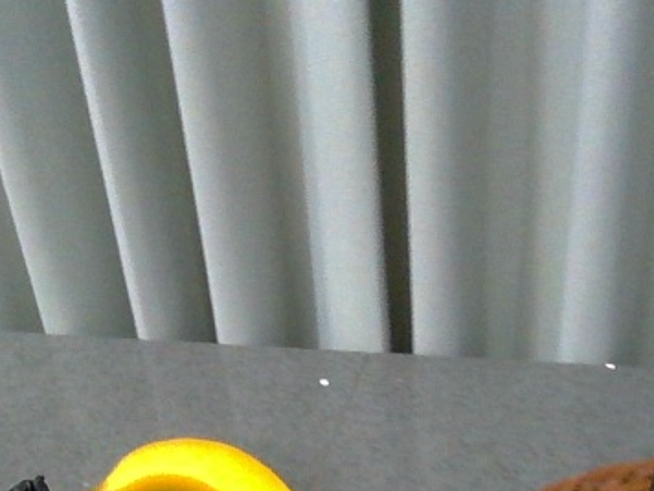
How much is the distance from the spot at (111,63) to the spot at (653,422) (cm)? Return JSON.
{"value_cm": 46.4}
Which is nearest the camera out of the spot at (300,92) and the spot at (318,488)? Return JSON.
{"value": "spot at (318,488)"}
Range to the spot at (111,96) (cm)? Return JSON.
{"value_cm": 58.8}
Distance of the spot at (541,324) from camera < 100 cm? Return JSON.
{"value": true}
How much extra depth does the spot at (111,63) have over the spot at (653,422) (cm)? Return JSON.
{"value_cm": 11.7}
